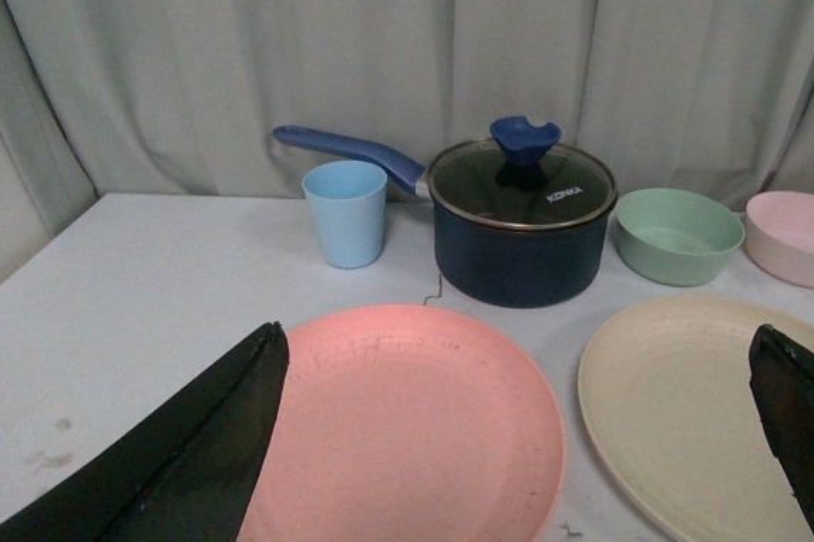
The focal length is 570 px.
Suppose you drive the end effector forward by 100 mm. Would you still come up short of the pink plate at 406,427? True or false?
true

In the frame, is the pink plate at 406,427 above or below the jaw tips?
below

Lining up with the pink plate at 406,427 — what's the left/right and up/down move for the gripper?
42 mm left / 254 mm down

